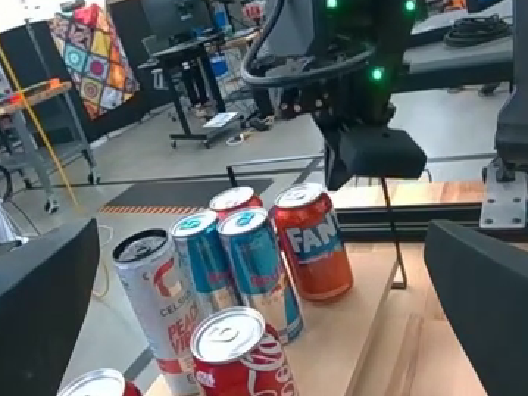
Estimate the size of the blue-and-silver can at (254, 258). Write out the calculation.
Physical span ≈ 13.9 cm
Edges: (239, 211), (282, 342)
Span in pixels = √((282 - 239)² + (342 - 211)²) = 138 px
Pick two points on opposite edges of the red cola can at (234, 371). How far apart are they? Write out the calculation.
Physical span ≈ 6.0 cm
Edges: (199, 383), (284, 355)
Span in pixels = √((284 - 199)² + (383 - 355)²) = 89 px
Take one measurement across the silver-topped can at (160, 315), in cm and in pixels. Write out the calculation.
Physical span ≈ 5.4 cm
Edges: (141, 324), (196, 300)
Span in pixels = √((196 - 141)² + (324 - 300)²) = 60 px
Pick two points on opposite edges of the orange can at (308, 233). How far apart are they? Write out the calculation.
Physical span ≈ 13.0 cm
Edges: (294, 185), (329, 299)
Span in pixels = √((329 - 294)² + (299 - 185)²) = 119 px
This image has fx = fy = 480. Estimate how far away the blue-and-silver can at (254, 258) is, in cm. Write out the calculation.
Depth = focal length × physical span / span in pixels = 480 × 13.9 / 138 = 48.3 cm
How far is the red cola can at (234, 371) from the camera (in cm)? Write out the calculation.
Depth = focal length × physical span / span in pixels = 480 × 6.0 / 89 = 32.4 cm
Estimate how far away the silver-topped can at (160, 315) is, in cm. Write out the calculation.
Depth = focal length × physical span / span in pixels = 480 × 5.4 / 60 = 43.2 cm
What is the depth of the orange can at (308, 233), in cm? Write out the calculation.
Depth = focal length × physical span / span in pixels = 480 × 13.0 / 119 = 52.4 cm
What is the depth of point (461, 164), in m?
2.72
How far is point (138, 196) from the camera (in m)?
3.84
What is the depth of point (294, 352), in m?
0.47
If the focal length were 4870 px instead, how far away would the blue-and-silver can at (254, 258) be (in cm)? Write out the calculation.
Depth = focal length × physical span / span in pixels = 4870 × 13.9 / 138 = 490.5 cm
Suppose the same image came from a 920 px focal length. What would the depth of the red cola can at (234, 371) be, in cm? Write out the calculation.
Depth = focal length × physical span / span in pixels = 920 × 6.0 / 89 = 62.0 cm
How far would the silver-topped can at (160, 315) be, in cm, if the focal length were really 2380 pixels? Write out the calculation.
Depth = focal length × physical span / span in pixels = 2380 × 5.4 / 60 = 214.2 cm
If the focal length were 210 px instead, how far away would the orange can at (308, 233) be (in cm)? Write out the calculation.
Depth = focal length × physical span / span in pixels = 210 × 13.0 / 119 = 22.9 cm
